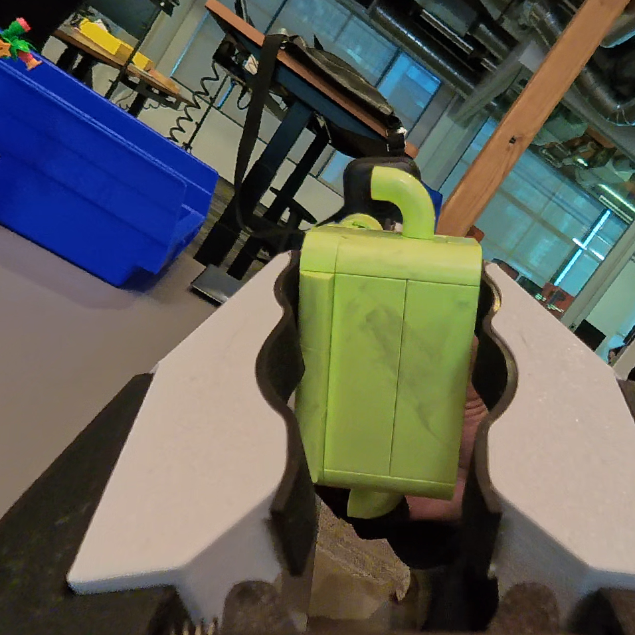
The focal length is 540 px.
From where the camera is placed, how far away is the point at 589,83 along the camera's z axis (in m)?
3.62

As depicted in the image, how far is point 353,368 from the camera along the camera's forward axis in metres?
0.12

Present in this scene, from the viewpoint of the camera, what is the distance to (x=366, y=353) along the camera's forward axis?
123 mm

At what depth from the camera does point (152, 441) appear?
0.278ft

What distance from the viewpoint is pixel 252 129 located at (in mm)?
1658

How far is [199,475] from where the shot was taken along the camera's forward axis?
7.8cm

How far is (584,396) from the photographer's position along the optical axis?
8.2cm

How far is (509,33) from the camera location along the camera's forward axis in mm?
4430

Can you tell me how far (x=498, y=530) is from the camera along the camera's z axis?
69 mm

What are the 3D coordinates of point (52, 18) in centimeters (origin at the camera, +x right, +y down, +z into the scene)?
(-96.3, -114.2, 221.6)
